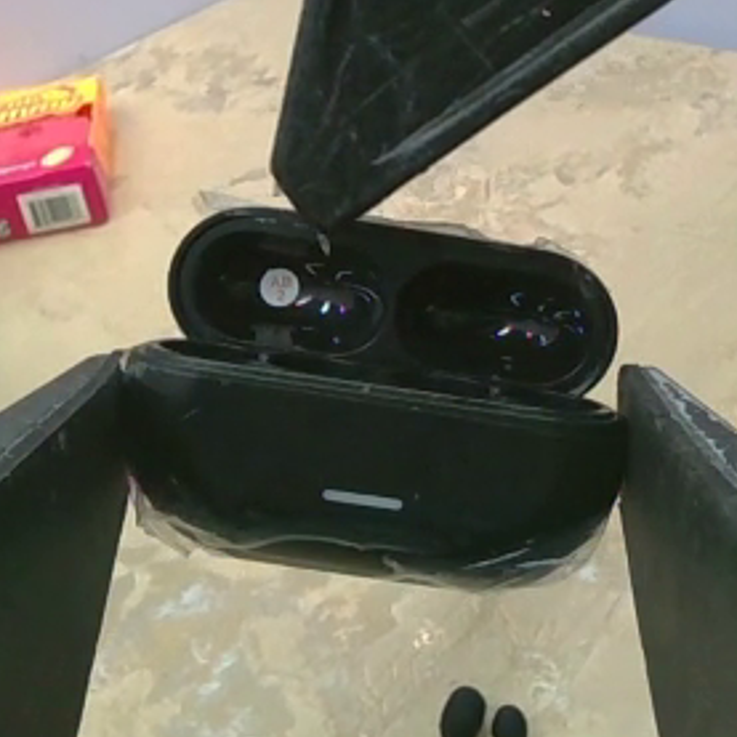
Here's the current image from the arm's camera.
**Question:** Check whether the charging case measures more than 11 cm from side to side.
Options: No | Yes
**Answer:** No

**Question:** What's the distance from my viewpoint to the charging case?
Options: 27 cm | 13 cm
**Answer:** 13 cm

**Question:** How long is the charging case from one end to the other?
Options: 3 cm | 6 cm
**Answer:** 6 cm

